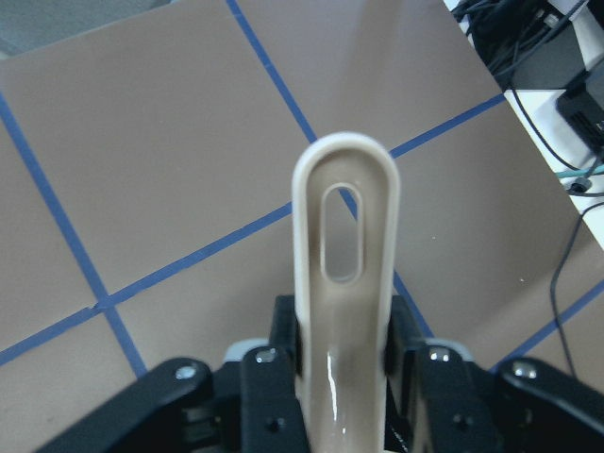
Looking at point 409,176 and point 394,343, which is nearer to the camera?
point 394,343

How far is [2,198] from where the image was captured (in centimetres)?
37.1

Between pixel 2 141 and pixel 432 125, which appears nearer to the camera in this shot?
pixel 2 141

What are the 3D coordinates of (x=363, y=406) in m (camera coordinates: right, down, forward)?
(0.021, 0.067, 0.161)

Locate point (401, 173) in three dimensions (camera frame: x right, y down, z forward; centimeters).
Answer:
(10.2, -5.6, 46.5)

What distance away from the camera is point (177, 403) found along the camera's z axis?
0.310 ft

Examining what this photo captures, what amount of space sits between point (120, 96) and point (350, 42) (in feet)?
0.833

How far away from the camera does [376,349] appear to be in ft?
0.494

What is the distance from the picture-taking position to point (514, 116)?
517 millimetres

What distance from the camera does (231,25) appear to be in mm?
468

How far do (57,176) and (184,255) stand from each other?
0.132m

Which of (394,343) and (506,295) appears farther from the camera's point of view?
(506,295)

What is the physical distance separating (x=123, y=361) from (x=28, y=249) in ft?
0.407

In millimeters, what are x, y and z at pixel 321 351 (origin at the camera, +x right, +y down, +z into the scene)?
(6, 47, 162)

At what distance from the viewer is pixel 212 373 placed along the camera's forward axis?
4.44 inches

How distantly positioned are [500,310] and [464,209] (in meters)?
0.111

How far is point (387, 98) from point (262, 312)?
0.270m

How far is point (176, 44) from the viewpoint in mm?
447

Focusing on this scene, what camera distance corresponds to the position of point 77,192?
386 mm

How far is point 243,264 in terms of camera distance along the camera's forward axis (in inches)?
15.94

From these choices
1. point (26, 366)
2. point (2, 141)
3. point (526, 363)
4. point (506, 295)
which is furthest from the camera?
point (506, 295)

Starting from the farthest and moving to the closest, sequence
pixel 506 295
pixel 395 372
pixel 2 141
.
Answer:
pixel 506 295, pixel 2 141, pixel 395 372

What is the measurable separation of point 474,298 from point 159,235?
0.316 meters
